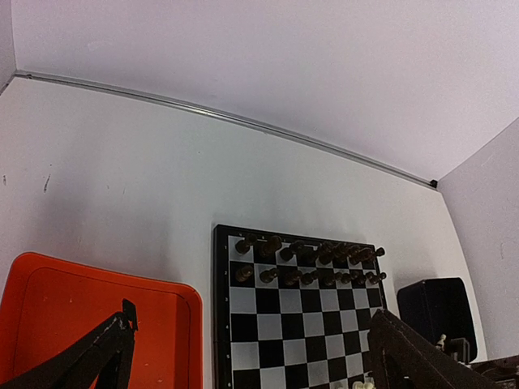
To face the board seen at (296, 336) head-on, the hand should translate 54 millimeters to the right and 200 millimeters down.
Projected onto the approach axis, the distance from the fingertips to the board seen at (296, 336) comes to 133 millimeters.
